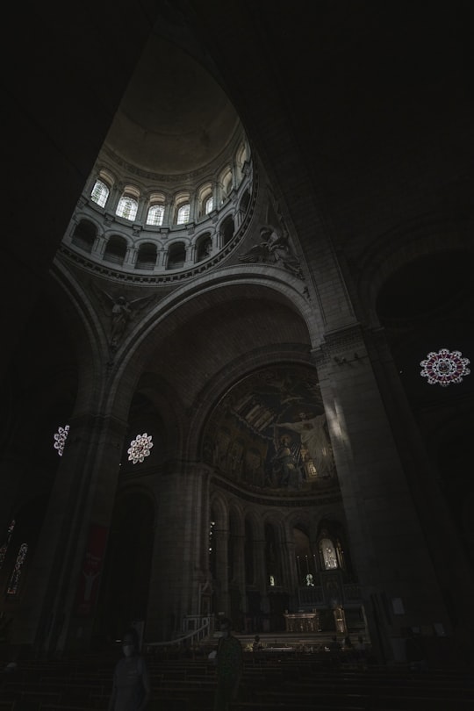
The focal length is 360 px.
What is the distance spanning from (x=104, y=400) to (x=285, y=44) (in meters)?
13.9

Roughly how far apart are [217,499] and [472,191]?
59.9ft

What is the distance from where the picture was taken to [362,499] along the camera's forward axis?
8.60m

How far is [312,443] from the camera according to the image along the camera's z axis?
80.8 feet

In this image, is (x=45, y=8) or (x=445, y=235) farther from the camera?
(x=445, y=235)

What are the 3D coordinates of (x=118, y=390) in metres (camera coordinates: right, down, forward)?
(-5.06, 1.49, 15.45)

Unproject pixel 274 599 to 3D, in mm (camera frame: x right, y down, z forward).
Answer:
(2149, 14031, 20750)

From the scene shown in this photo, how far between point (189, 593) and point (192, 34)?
943 inches

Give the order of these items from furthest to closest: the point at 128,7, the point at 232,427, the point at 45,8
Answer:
1. the point at 232,427
2. the point at 128,7
3. the point at 45,8

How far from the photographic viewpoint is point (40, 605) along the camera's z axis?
11.2 metres

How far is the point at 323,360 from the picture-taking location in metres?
11.2

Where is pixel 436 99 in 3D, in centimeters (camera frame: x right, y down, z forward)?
(592, -759, 1069)

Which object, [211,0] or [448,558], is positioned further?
[211,0]

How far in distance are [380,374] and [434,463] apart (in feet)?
23.6

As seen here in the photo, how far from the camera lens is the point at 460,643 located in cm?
670

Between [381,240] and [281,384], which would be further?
[281,384]

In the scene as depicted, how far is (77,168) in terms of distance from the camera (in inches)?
134

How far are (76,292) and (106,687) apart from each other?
1429 cm

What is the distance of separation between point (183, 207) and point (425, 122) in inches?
577

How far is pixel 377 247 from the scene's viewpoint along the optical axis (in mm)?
12281

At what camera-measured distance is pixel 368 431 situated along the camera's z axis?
30.0ft

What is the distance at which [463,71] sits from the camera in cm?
1022

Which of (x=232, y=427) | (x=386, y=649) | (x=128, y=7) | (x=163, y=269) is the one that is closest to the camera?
(x=128, y=7)
